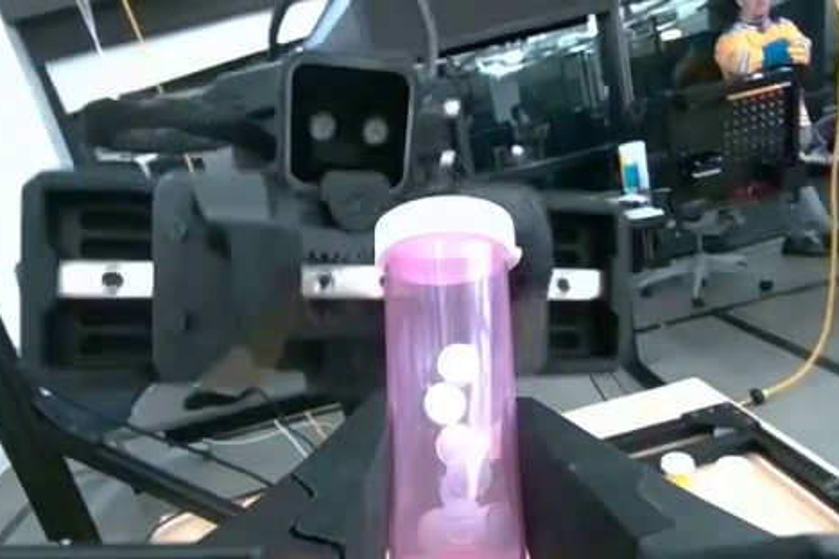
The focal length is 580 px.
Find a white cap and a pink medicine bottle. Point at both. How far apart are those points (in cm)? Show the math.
White cap: pixel (447, 214), depth: about 10.2 cm
Pink medicine bottle: pixel (447, 251), depth: about 10.3 cm
Gap in the image plane: about 0.7 cm
Depth gap = 10.3 - 10.2 = 0.1 cm
Total distance = sqrt(gap in the image plane^2 + depth gap^2) = sqrt(0.7^2 + 0.1^2) = 0.7 cm
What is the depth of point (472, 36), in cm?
330.5
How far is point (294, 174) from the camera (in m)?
0.170
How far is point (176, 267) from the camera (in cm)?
15.1
